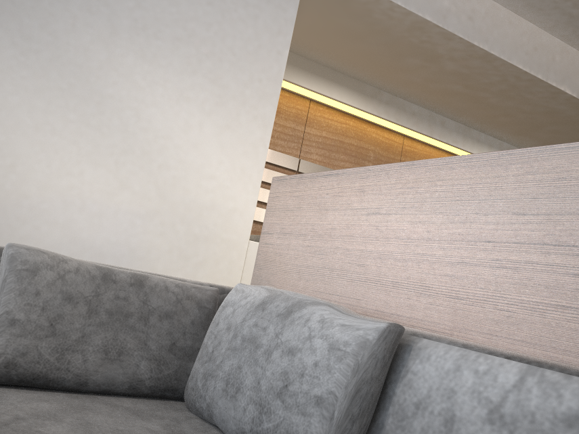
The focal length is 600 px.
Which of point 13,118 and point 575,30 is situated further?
point 575,30

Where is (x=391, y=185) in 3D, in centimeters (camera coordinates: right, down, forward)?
(25, -8, 148)

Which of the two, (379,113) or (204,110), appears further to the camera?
(379,113)

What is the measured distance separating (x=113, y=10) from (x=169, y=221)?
854 millimetres

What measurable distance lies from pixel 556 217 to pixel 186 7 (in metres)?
1.87

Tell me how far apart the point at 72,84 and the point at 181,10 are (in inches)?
21.6

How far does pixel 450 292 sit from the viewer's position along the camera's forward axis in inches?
49.0

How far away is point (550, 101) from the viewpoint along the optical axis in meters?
3.91

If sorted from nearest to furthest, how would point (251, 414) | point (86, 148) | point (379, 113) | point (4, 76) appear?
point (251, 414), point (4, 76), point (86, 148), point (379, 113)

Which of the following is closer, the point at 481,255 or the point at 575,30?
the point at 481,255

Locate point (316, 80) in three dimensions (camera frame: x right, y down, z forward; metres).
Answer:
(0.19, -0.94, 4.06)

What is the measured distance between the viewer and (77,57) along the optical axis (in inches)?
87.7

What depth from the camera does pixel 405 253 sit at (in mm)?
1386

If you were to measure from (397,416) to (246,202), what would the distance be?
1.64 metres

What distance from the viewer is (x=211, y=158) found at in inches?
98.4

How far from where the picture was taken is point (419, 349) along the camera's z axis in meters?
1.07

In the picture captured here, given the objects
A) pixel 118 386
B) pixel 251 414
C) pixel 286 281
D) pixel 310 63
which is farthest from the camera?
pixel 310 63

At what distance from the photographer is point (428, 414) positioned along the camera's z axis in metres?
0.99

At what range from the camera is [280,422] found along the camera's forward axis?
1.10 m

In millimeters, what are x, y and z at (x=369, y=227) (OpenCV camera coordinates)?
(203, 25, 1524)

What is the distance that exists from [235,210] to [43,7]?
108cm

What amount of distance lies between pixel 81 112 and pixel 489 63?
2428 millimetres

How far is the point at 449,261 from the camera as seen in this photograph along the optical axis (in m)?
1.26
